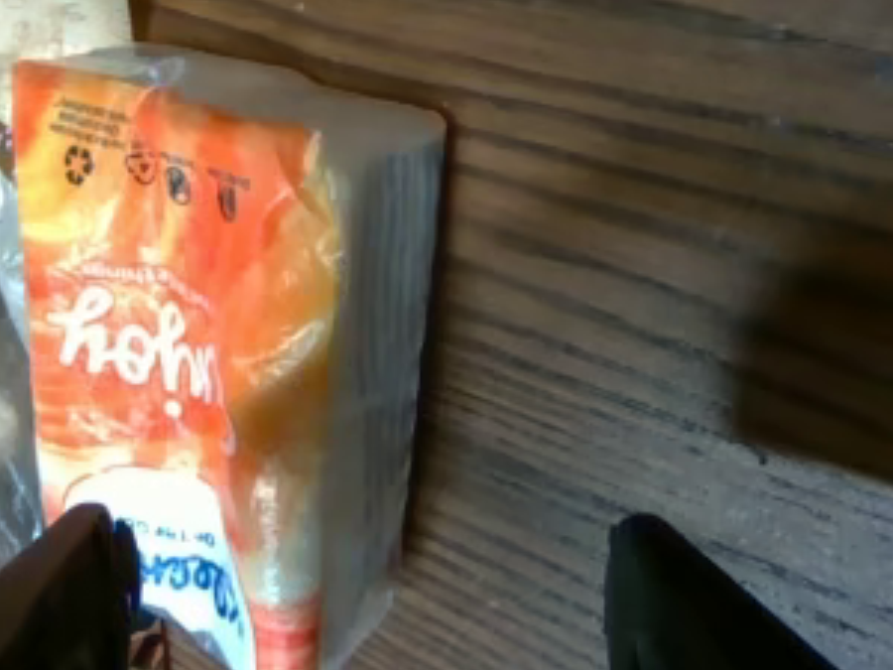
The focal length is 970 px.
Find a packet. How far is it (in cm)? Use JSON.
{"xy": [230, 186], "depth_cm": 10.1}
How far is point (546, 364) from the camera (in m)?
0.117
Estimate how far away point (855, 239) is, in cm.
9.3
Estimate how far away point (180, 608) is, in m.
0.122
